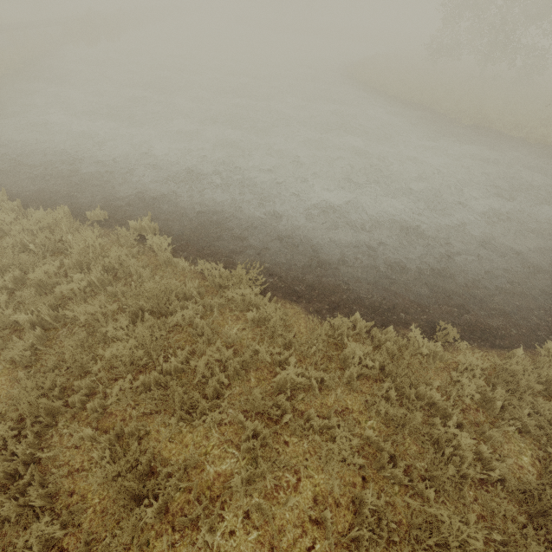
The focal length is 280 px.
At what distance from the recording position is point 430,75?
2059 cm

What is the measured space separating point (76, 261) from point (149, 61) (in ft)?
75.7

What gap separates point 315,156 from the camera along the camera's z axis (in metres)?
10.3

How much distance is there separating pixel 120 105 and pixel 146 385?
14179 millimetres

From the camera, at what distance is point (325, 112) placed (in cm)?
1446

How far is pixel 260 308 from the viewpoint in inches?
176

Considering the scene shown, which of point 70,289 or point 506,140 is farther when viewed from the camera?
point 506,140

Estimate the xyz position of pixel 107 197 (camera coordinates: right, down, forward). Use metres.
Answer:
(-4.39, -2.05, 7.22)

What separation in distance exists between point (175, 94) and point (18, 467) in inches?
669

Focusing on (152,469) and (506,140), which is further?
(506,140)

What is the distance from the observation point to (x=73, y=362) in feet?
12.5

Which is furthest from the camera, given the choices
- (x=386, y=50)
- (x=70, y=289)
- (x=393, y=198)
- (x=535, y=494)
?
(x=386, y=50)

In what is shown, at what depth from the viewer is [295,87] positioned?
59.1 ft

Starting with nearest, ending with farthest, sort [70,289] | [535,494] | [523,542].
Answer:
[523,542]
[535,494]
[70,289]

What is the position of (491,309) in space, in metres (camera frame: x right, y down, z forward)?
(4.18, 0.65, 5.35)

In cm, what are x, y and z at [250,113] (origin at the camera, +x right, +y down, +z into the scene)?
(-125, -782, 1339)

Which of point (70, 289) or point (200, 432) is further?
point (70, 289)

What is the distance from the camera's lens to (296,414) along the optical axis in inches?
147

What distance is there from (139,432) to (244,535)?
1.67 meters

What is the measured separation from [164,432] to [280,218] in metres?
5.27

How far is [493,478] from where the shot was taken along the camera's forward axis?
3226mm

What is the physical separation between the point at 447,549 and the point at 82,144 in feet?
42.4

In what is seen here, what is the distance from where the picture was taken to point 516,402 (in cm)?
375
